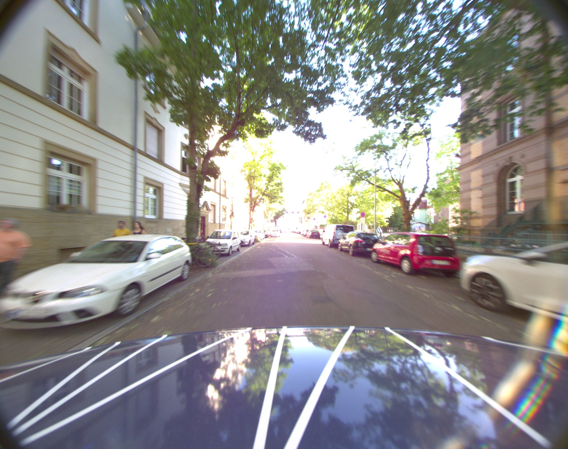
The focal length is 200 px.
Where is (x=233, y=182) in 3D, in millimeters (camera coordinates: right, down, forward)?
(-6811, -5710, 26056)

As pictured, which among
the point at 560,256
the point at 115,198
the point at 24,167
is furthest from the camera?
the point at 115,198

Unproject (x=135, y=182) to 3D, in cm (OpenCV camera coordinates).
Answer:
(-674, -199, 895)

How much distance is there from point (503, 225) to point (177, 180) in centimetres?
2125

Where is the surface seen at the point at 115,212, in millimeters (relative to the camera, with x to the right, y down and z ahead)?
(-6787, -580, 7995)

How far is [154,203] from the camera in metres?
10.8

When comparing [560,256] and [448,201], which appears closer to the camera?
[560,256]

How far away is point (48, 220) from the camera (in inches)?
224

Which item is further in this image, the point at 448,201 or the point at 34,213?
the point at 448,201

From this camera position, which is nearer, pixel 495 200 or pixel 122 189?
pixel 122 189

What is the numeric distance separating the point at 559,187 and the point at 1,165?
2121 centimetres

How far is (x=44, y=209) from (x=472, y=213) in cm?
2337

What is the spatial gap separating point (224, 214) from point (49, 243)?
682 inches

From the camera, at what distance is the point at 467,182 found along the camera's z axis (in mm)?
16181

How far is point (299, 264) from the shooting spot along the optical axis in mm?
8979

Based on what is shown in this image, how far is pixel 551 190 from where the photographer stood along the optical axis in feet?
33.8

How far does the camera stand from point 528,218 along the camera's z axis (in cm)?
1120

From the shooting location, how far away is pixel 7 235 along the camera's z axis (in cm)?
431

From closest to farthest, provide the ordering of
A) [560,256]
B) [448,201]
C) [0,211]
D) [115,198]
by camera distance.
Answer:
[560,256] < [0,211] < [115,198] < [448,201]

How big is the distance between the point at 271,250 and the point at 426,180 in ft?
43.7

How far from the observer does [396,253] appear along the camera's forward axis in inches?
291

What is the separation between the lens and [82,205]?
6894 millimetres

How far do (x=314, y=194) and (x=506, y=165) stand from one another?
84.8ft
